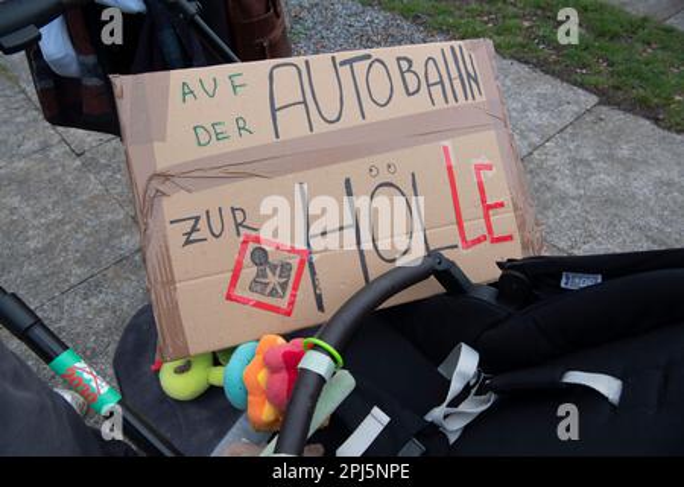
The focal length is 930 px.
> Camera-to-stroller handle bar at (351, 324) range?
0.990 metres
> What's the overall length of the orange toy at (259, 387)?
0.103 metres
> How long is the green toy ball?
0.075 metres
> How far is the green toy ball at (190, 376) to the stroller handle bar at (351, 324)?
0.233 metres
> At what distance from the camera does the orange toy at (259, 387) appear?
1.032 metres
